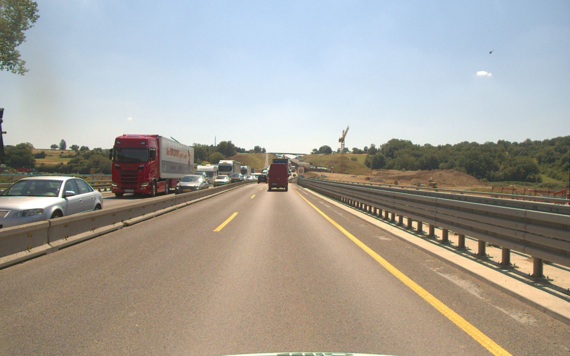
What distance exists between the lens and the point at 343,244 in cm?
1105

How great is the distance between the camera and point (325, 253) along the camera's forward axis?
973 cm

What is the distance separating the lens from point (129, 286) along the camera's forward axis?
21.9 feet

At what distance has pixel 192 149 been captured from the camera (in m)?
46.3

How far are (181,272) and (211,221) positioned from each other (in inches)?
333

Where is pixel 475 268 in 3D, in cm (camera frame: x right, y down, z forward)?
(307, 147, 793)

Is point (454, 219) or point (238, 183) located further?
point (238, 183)

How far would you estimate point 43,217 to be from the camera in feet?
36.2

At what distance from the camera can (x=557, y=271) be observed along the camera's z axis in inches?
307

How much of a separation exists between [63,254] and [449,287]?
23.1ft

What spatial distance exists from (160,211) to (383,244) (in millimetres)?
9966

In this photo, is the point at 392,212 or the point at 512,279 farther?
the point at 392,212

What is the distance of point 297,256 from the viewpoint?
30.6 feet

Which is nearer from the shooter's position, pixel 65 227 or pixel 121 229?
pixel 65 227

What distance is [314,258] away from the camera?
920 centimetres

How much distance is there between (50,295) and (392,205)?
11235mm

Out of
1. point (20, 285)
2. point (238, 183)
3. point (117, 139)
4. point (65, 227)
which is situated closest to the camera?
point (20, 285)

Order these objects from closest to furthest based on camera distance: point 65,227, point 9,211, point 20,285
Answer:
point 20,285, point 65,227, point 9,211

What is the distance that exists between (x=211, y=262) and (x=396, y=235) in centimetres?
591

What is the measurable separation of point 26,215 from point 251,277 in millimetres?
6462

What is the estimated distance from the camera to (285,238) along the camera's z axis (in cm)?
1204

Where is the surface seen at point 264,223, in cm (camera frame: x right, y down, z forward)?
(-83, 152, 1575)

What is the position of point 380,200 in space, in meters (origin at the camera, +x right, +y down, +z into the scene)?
(3.28, 0.85, 17.23)
